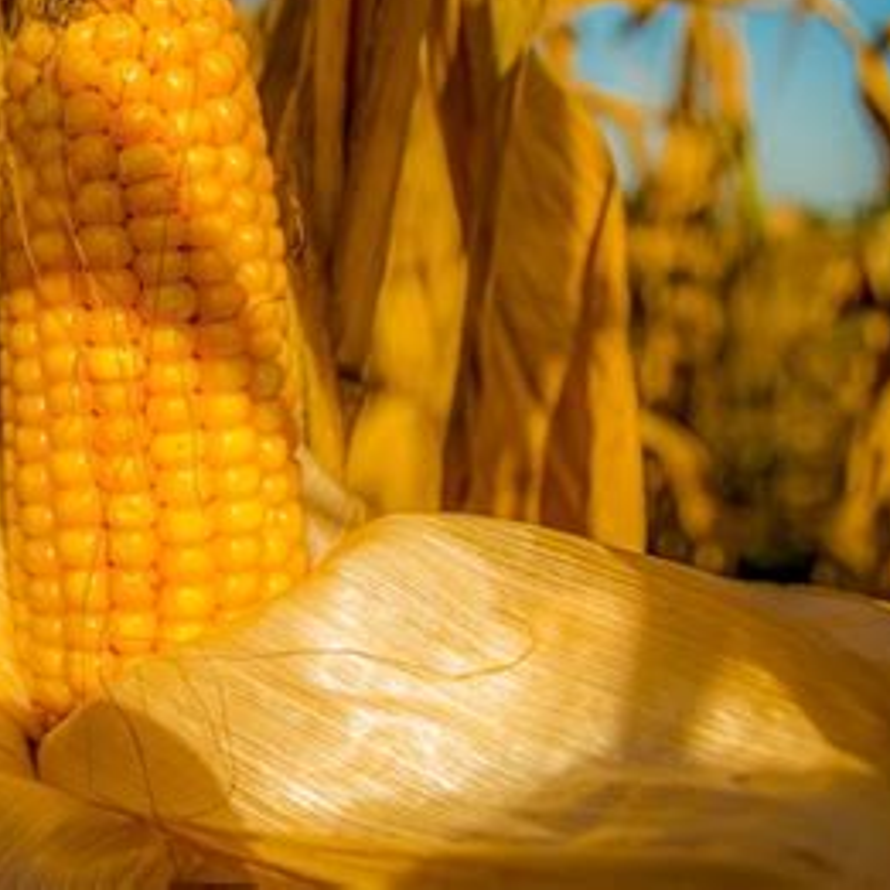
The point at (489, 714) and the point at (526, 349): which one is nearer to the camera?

The point at (489, 714)

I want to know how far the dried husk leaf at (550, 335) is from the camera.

~59.8 centimetres

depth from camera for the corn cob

~42.5 centimetres

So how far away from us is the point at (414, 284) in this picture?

~55.2 centimetres

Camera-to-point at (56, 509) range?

~43.0 centimetres

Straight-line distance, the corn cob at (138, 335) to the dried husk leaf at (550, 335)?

~19.9 centimetres

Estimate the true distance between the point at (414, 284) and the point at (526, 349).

~6.0 centimetres

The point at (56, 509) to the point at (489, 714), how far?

~8.4 centimetres

